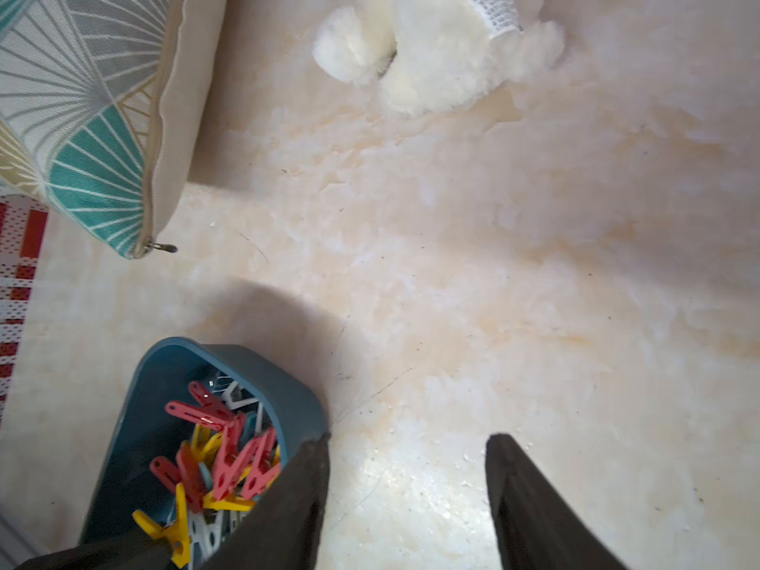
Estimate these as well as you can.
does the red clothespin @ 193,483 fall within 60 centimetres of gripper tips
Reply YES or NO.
YES

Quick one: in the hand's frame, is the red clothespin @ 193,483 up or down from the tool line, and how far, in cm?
The TCP, moving up or down in the gripper's frame to center on the red clothespin @ 193,483, needs to go 17.0 centimetres down.

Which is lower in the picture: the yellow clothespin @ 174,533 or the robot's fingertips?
The yellow clothespin @ 174,533 is lower in the picture.

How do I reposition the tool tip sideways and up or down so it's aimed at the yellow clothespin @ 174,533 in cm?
Just 18.0 centimetres to the left and 18.2 centimetres down.

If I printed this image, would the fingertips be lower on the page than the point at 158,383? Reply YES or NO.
YES.

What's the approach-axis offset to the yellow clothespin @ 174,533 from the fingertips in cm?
I'd say 7.4 centimetres.

